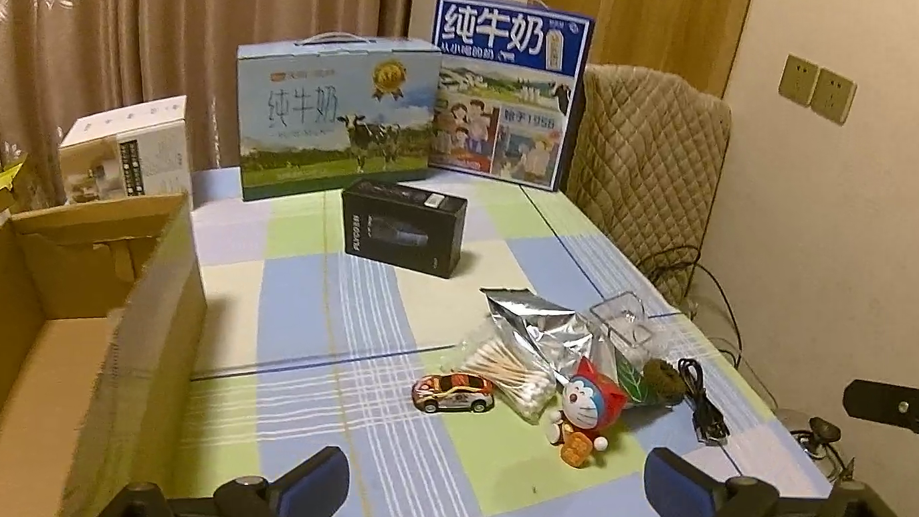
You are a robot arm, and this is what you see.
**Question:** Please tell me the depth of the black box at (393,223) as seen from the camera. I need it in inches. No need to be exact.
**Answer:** 20 in.

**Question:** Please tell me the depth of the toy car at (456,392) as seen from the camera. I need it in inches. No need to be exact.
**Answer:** 15 in.

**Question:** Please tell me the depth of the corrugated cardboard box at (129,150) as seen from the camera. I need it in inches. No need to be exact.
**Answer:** 18 in.

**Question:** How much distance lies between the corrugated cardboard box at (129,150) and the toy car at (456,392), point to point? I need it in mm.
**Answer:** 501 mm.

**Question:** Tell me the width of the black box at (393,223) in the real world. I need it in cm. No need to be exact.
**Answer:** 8 cm.

